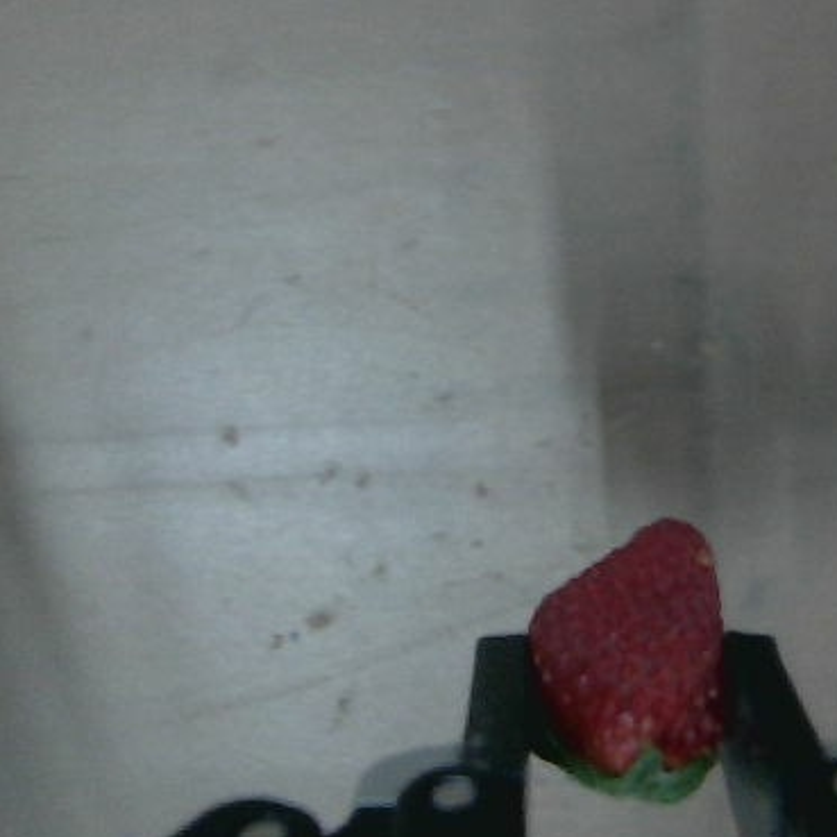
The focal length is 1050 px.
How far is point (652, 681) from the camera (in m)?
0.14
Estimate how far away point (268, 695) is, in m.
0.21
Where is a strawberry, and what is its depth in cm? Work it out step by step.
Pixel: (629, 636)
Endpoints: (626, 545), (626, 795)
Apparent size = 795 - 545 = 250 px
Physical size: about 3.3 cm
Depth = focal length * physical size / apparent size = 1050 * 3.3 / 250 = 13.9 cm
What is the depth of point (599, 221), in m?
0.18
